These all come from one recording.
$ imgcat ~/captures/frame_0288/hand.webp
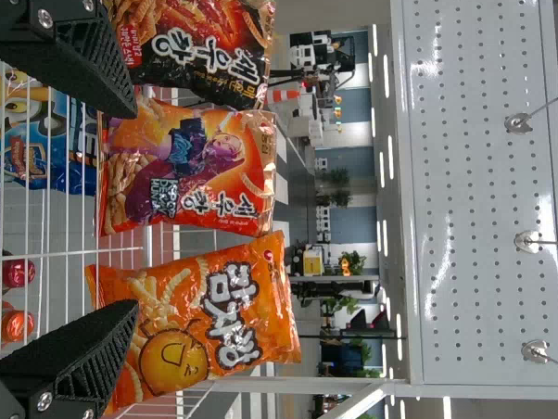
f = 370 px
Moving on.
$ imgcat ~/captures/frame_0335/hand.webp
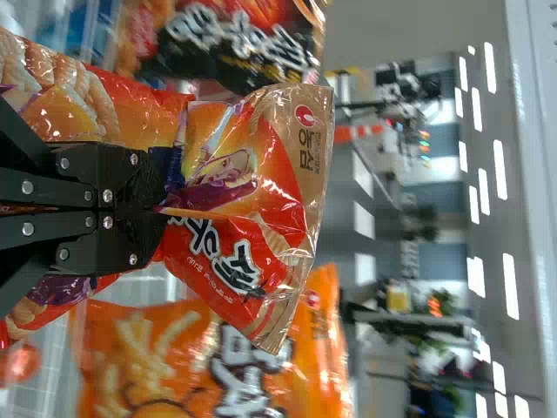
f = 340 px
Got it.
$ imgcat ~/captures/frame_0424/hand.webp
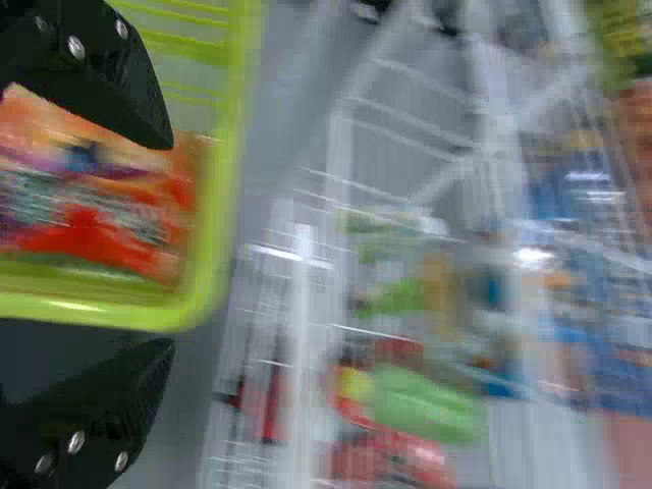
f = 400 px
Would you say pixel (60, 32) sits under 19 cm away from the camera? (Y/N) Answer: Y
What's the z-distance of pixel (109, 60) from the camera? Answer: 10.7 cm
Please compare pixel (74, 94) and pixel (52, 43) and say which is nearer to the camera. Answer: pixel (52, 43)
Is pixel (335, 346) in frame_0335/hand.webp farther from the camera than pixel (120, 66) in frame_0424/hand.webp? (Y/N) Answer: Y
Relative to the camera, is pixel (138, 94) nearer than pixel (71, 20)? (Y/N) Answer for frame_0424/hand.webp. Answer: N
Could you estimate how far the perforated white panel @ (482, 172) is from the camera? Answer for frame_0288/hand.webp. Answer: 45.2 cm
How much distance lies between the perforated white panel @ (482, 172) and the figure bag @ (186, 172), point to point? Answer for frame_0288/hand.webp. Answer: 36.4 cm
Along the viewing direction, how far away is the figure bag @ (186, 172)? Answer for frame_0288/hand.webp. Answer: 43.2 cm
